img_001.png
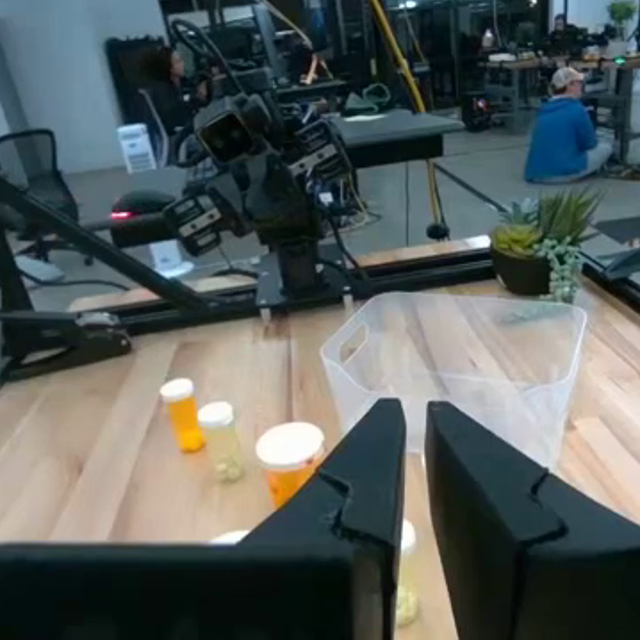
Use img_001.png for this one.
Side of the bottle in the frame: left.
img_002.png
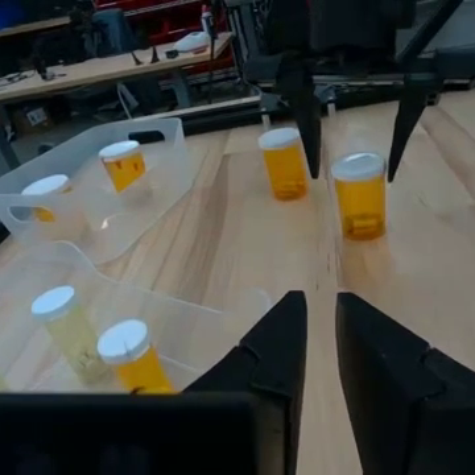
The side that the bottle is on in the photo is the right.
